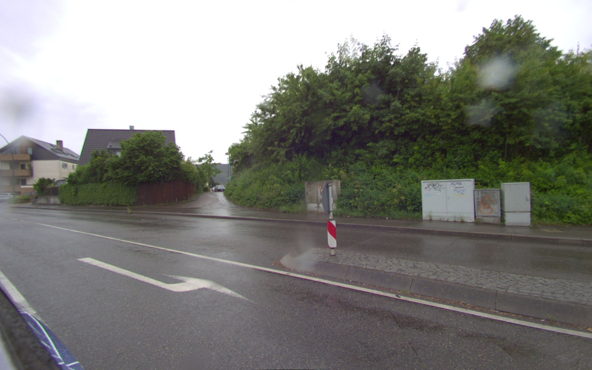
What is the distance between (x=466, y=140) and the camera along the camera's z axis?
14.2 metres

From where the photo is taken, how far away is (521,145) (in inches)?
523

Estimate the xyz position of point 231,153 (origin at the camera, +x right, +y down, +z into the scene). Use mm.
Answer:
(-5774, -2851, 29685)

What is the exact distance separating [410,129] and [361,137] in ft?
8.36

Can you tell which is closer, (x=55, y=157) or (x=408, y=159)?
(x=408, y=159)

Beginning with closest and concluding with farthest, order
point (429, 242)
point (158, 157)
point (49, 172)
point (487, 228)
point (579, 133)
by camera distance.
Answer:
point (487, 228)
point (429, 242)
point (579, 133)
point (158, 157)
point (49, 172)

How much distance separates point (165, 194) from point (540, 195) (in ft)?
73.1

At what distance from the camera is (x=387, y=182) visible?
14.1 m

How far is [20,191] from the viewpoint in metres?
49.8

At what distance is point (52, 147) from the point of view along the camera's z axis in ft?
209

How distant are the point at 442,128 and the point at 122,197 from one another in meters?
21.9

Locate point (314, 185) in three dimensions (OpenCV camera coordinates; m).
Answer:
(1.18, 0.07, 15.58)

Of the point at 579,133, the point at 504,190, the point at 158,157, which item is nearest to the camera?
the point at 504,190

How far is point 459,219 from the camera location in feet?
37.6

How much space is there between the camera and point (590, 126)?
13.4 m

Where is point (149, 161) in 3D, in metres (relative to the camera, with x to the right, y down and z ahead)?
(-10.19, -1.59, 22.12)

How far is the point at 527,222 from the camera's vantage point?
34.3ft

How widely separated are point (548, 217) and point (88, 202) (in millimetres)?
29882

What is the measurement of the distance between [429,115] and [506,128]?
10.3ft

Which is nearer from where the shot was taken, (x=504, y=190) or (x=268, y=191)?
(x=504, y=190)

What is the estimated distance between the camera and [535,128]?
12792 millimetres

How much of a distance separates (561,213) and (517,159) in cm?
339

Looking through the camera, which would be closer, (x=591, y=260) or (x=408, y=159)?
(x=591, y=260)
